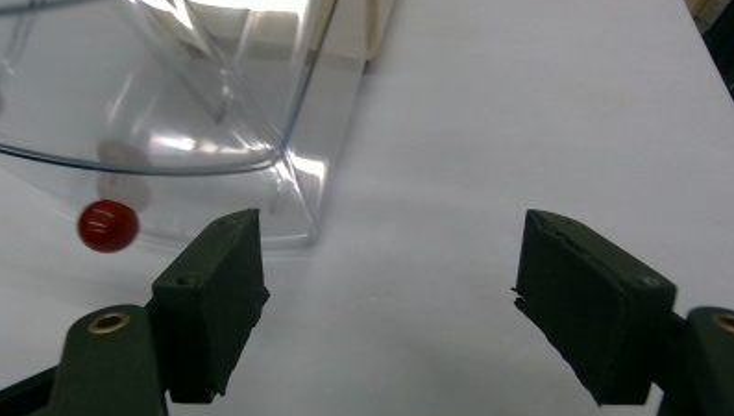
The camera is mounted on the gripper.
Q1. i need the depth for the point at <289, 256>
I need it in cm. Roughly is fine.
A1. 15

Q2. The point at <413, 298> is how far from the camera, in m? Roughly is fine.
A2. 0.14

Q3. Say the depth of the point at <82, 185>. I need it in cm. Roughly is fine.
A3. 18

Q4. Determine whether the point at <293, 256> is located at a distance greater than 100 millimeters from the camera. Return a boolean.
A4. true

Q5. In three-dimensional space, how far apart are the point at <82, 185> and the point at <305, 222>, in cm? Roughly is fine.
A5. 11

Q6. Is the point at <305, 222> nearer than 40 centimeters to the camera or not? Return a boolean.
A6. true

